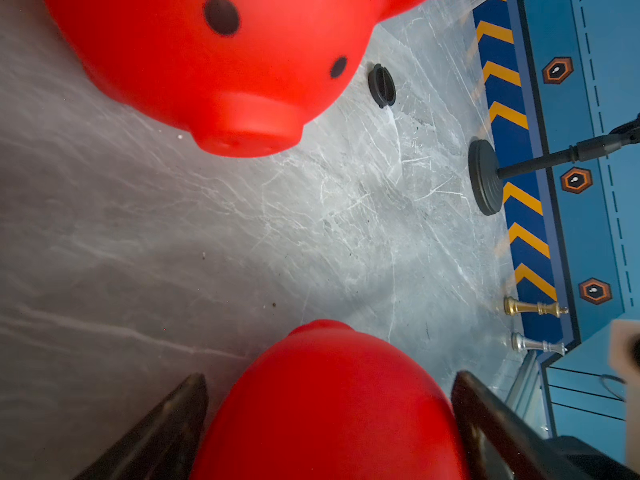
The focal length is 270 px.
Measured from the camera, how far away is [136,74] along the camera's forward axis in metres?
0.070

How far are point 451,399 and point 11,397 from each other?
13.9 centimetres

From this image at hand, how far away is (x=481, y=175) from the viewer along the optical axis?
371mm

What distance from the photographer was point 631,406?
0.476 feet

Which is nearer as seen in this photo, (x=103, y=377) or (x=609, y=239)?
(x=103, y=377)

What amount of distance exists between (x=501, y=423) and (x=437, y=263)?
219 mm

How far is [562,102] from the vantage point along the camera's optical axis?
1.594 feet

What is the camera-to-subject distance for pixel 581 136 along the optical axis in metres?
0.474

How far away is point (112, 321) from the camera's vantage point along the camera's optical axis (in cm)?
9.9

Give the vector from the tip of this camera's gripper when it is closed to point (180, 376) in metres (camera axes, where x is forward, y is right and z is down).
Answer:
(0.016, -0.060, 0.002)

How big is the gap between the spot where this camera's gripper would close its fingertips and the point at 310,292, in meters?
0.068

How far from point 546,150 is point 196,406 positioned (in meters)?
0.680

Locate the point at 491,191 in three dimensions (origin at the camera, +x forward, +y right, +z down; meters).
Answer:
(0.392, 0.258, -0.069)

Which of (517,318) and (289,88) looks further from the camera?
(517,318)

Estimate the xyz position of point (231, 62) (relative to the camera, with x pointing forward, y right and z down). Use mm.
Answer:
(65, -21, -40)

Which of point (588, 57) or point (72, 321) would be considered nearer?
point (72, 321)

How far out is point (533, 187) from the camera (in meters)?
0.531

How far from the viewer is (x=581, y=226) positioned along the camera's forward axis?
0.488 m

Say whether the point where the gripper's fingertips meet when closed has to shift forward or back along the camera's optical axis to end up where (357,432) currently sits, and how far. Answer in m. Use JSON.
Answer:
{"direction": "back", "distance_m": 0.025}

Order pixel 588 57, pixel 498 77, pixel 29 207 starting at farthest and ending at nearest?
pixel 498 77 > pixel 588 57 > pixel 29 207

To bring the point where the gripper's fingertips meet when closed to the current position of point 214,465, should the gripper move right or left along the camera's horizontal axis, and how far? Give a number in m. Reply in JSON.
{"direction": "left", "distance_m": 0.030}

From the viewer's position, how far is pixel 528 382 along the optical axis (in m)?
0.489

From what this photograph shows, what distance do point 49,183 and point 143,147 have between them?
3.1 cm

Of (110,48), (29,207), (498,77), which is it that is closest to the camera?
(110,48)

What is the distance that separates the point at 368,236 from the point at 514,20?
0.634 meters

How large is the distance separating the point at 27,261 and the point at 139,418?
2.45 inches

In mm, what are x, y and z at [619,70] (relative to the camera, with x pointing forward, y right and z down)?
(431, 510, -269)
